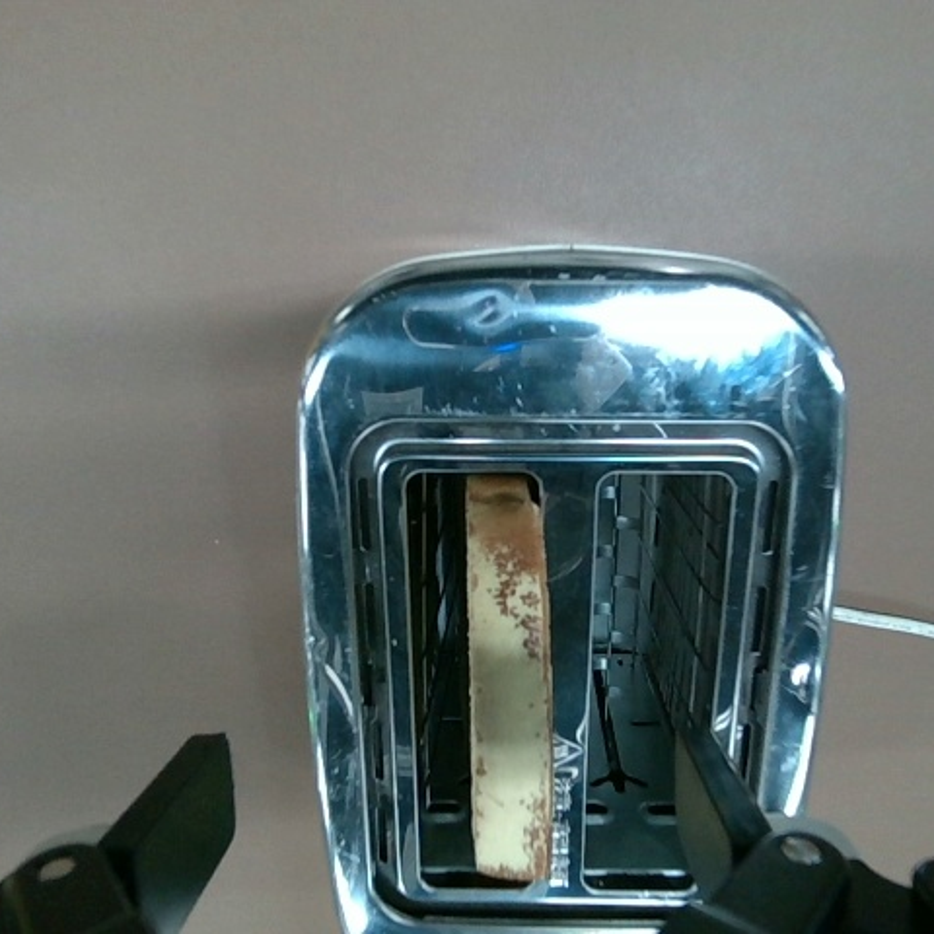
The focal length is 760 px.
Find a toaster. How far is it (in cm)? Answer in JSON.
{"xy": [658, 394], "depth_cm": 19.4}
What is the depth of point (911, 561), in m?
0.40
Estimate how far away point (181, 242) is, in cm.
35.9
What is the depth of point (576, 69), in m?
0.34
